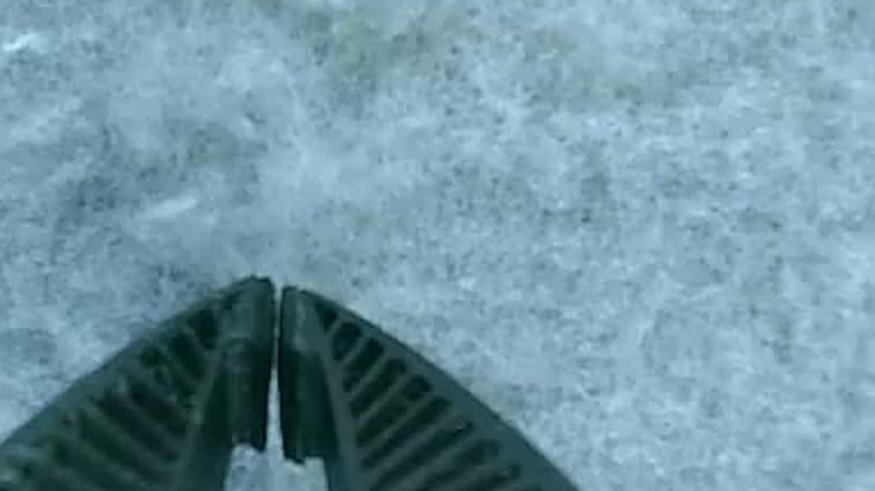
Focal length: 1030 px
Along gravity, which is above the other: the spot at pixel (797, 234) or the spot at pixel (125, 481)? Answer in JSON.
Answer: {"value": "spot at pixel (125, 481)"}
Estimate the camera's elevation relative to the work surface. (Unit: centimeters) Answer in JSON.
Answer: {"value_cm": 13.6}
